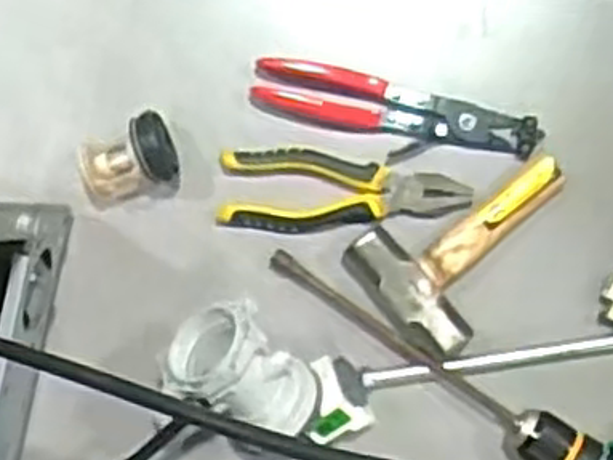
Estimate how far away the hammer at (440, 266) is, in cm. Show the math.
Opposite edges: (549, 155), (431, 354)
True span parallel to the image plane: about 17.4 cm
Span in the image = sqrt((549 - 431)^2 + (354 - 155)^2) = 231 px
Focal length: about 1050 px
Depth = focal length * true span / span in the image = 1050 * 17.4 / 231 = 79.1 cm
